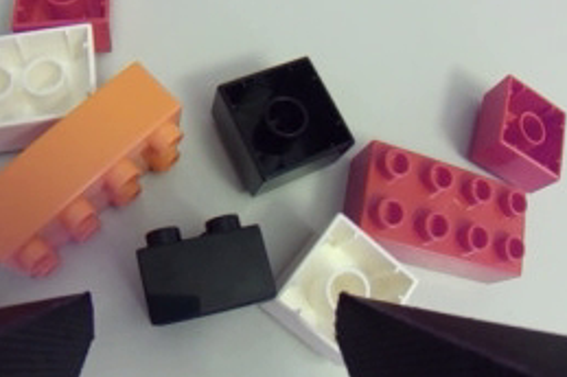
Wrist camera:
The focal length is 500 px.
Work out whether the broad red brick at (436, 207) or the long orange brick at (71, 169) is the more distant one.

The broad red brick is further.

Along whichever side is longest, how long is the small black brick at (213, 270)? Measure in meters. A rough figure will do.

It measures roughly 0.03 m.

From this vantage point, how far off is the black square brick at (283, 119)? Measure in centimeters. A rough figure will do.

Its depth is about 15 cm.

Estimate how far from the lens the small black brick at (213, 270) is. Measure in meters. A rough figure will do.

Approximately 0.12 m.

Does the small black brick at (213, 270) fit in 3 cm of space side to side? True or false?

True.

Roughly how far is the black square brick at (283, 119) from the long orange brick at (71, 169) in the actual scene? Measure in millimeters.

It's about 66 mm.

